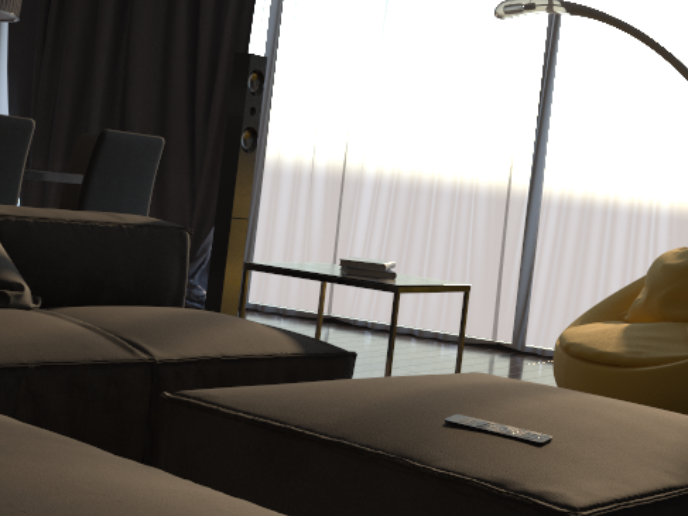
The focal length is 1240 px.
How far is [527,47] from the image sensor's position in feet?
23.2

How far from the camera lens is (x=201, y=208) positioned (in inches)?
314

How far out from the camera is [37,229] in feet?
12.2

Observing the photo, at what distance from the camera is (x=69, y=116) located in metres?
8.36

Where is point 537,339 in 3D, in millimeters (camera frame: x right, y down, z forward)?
(1103, 471, 7079)

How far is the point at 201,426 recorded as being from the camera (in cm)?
257

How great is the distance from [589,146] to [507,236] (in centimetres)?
71

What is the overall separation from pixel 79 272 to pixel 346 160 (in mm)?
3979

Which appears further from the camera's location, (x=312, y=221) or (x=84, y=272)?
(x=312, y=221)

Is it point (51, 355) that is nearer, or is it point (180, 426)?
point (180, 426)

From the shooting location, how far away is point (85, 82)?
27.6ft

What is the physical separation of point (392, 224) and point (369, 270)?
3.46m

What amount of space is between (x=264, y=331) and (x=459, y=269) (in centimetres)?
388

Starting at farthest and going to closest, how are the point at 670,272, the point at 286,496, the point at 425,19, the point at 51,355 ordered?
1. the point at 425,19
2. the point at 670,272
3. the point at 51,355
4. the point at 286,496

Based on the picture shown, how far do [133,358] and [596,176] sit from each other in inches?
170

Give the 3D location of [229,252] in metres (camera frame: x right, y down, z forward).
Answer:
(-0.39, -0.02, 4.45)

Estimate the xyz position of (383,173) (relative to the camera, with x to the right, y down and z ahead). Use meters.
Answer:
(0.24, -0.51, 7.53)

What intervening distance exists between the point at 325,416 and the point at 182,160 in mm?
5786

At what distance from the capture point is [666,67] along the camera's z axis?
21.9ft

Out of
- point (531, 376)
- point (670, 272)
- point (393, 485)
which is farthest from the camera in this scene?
point (531, 376)

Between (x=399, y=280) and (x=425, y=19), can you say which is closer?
(x=399, y=280)

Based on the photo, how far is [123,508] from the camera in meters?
1.62

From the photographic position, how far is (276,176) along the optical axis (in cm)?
794
